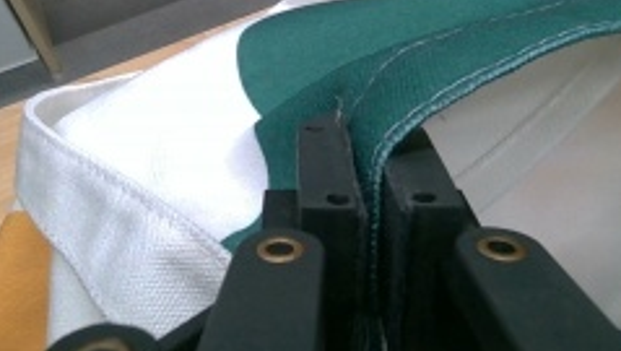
For this image, determine the depth of point <9, 178>. Use mm.
=> 393
For this image, determine the depth of point <331, 222>. Use mm.
=> 81
For this image, determine the depth of point <409, 331>. Use mm.
=> 85
For this image, determine the depth of point <411, 97>. Use mm.
=> 102
For this image, determine the depth of point <497, 55>. Use mm.
=> 107
For this image, determine the depth of point <437, 243>. Use mm.
=> 80
